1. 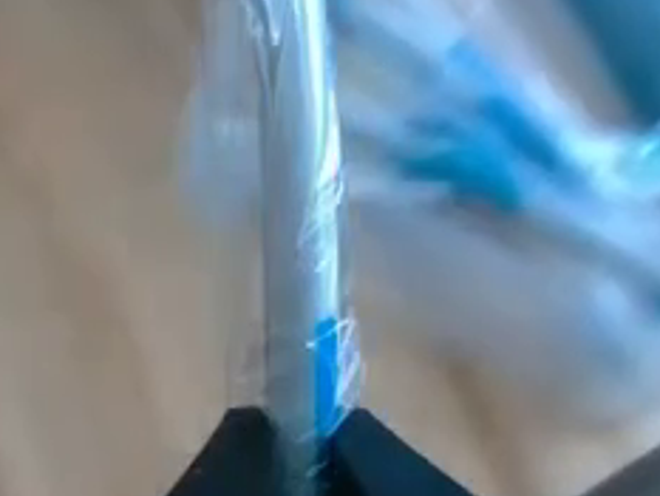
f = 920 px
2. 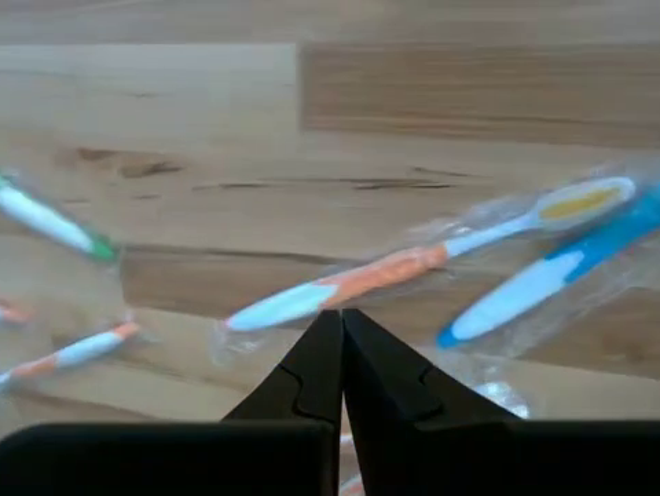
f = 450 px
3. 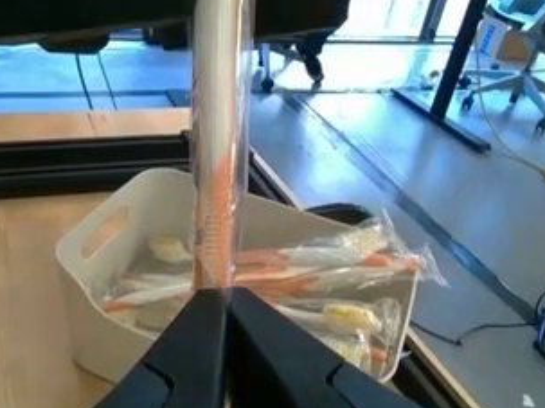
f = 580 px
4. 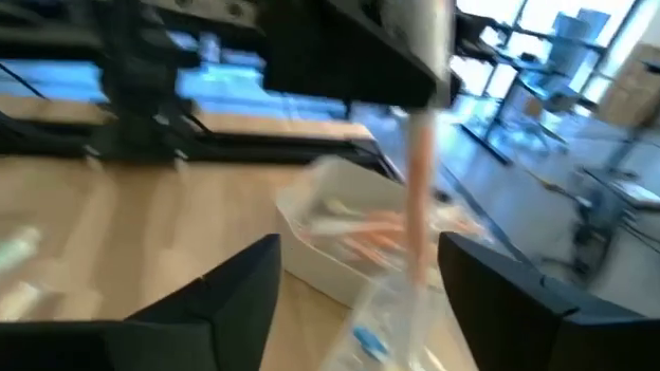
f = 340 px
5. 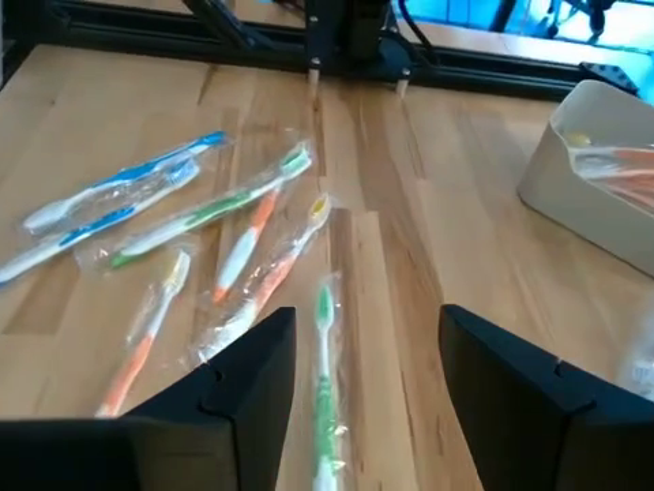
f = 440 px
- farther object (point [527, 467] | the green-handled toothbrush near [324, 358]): The green-handled toothbrush near [324, 358].
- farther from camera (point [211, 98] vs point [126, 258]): Point [211, 98].
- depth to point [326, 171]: 420 millimeters.
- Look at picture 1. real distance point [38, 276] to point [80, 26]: 92 millimeters.
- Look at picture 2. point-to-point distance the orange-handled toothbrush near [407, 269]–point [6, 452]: 169 millimeters.
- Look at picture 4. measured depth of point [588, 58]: 3437 millimeters.
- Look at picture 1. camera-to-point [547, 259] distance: 294 millimeters.
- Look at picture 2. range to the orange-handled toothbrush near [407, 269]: 192 millimeters.
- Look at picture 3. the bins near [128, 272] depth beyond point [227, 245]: 284 millimeters.
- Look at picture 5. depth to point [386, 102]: 510 millimeters.
